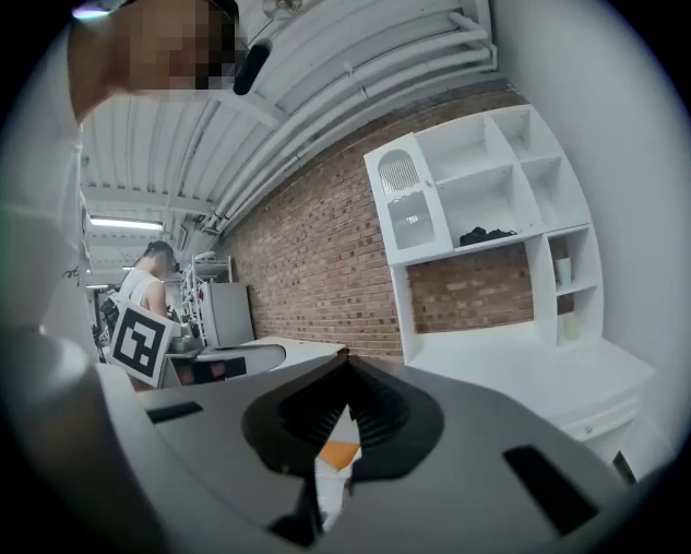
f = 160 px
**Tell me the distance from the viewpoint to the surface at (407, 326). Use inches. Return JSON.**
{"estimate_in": 32.9}

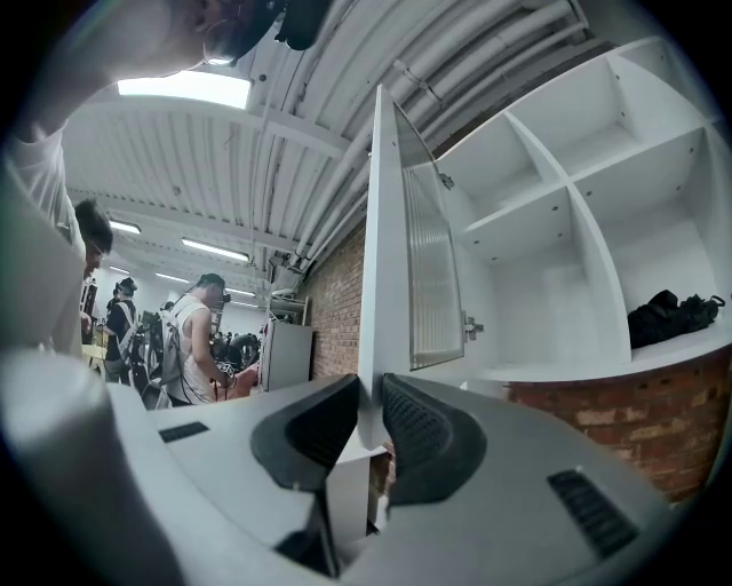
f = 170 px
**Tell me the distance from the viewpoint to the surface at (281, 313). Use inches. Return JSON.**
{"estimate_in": 109.3}

